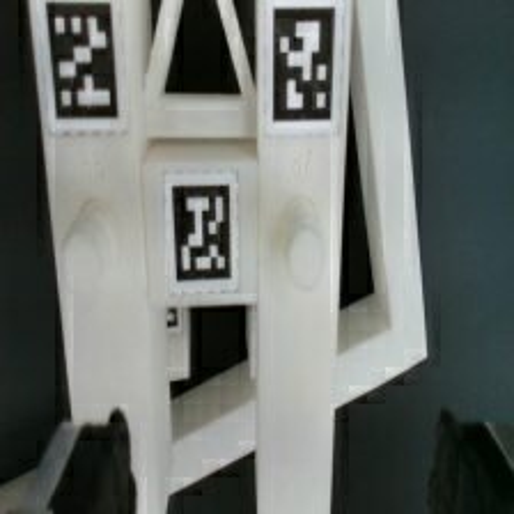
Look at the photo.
**Ignore everything else; how wide is the small tagged block @ (203, 237) in centimetres?**
2.4

**What depth would a depth sensor at the camera report for the small tagged block @ (203, 237) in centimetres?**
13.0

